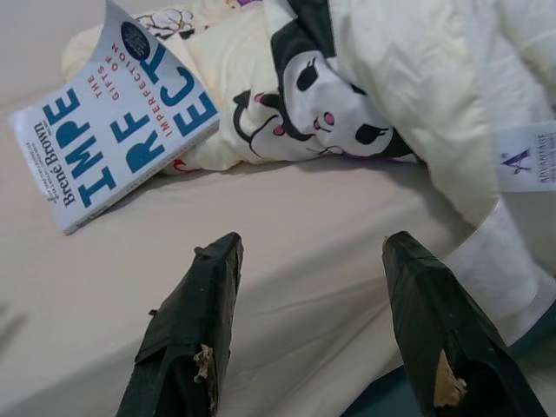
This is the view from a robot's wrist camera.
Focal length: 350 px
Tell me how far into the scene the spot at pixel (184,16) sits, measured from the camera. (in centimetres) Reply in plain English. From the lens, the spot at pixel (184,16) is about 78.6 centimetres away.
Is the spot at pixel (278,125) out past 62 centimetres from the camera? no
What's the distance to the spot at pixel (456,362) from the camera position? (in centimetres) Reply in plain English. Along the camera's viewing axis, the spot at pixel (456,362) is 6.2 centimetres out.
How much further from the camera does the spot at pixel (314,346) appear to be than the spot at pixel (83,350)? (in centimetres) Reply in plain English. Along the optical axis, the spot at pixel (314,346) lies beyond the spot at pixel (83,350) by 4.0 centimetres.
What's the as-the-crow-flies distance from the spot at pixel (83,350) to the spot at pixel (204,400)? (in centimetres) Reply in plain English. Going straight from the spot at pixel (83,350) to the spot at pixel (204,400) covers 20.9 centimetres.
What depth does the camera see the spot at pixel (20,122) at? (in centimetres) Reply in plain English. From where the picture was taken, the spot at pixel (20,122) is about 36.5 centimetres away.
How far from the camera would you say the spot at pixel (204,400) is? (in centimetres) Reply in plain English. The z-distance from the camera to the spot at pixel (204,400) is 6.6 centimetres.
